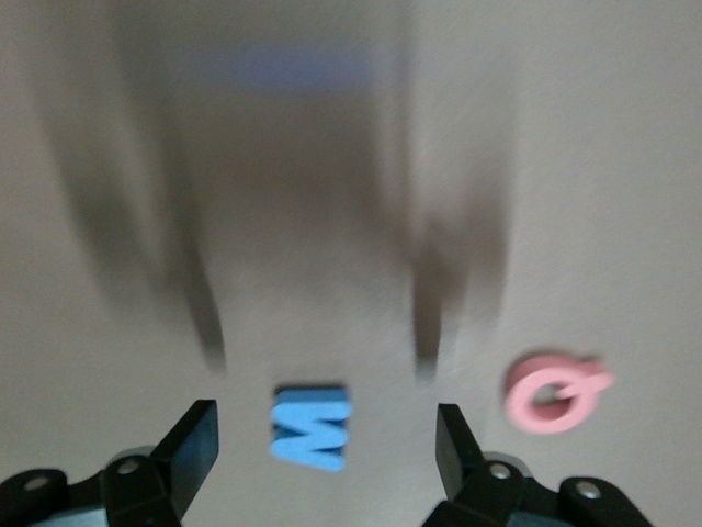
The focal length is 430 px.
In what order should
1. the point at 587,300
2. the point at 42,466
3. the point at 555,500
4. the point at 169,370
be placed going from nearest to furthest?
the point at 555,500, the point at 587,300, the point at 169,370, the point at 42,466

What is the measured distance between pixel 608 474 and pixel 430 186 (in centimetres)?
15.3

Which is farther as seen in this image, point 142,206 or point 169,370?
point 169,370

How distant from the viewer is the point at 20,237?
15.2 cm

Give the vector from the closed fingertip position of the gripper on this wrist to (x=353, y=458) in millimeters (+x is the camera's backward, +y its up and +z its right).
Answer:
(-24, -22, 10)

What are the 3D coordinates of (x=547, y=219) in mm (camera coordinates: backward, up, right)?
(-141, 16, 65)

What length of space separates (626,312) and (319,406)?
121 millimetres

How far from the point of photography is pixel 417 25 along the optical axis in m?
0.12

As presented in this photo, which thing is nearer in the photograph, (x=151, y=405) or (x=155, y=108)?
(x=155, y=108)

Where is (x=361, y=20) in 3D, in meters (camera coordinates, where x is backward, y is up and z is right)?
(-0.120, 0.071, 0.002)

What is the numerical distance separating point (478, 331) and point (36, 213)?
164 millimetres

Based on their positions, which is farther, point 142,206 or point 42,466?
point 42,466

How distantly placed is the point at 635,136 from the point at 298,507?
0.673ft

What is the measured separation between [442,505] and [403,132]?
0.334 feet

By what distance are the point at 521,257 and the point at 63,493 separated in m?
0.15

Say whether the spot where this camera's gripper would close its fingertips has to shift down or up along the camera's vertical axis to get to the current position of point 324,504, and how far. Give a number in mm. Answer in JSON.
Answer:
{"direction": "down", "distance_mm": 50}

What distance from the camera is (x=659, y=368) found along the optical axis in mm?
162

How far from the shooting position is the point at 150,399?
7.04 inches

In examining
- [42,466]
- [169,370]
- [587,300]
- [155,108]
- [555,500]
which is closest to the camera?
[555,500]

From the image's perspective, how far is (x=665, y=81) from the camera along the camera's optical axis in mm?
123

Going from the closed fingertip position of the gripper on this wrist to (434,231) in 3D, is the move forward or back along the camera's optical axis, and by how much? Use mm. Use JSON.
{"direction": "back", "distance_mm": 20}

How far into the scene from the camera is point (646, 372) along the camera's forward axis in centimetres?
16.3

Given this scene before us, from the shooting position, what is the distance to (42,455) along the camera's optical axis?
0.636 ft

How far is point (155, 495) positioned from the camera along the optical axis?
0.301 ft

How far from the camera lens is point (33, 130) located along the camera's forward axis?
0.14m

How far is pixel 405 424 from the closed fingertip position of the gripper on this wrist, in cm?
3.5

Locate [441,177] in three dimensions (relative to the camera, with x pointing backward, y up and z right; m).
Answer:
(-0.137, 0.029, 0.028)
